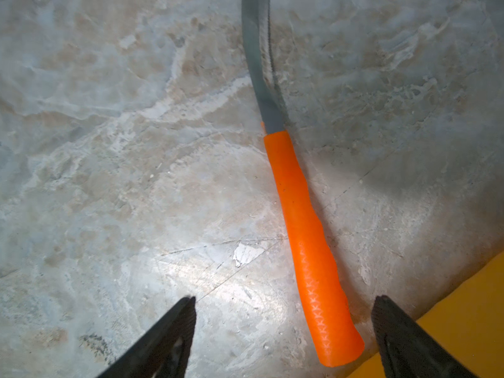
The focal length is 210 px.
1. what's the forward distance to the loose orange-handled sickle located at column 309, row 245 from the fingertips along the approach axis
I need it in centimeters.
4.3 centimeters.
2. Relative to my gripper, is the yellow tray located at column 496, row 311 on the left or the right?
Right.
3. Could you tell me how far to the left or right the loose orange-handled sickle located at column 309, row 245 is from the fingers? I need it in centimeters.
1.8 centimeters right.
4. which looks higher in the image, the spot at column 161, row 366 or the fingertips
The fingertips.
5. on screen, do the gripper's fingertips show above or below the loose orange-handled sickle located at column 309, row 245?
Below.
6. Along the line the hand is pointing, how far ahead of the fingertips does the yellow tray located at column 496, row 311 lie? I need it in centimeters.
1.0 centimeters.
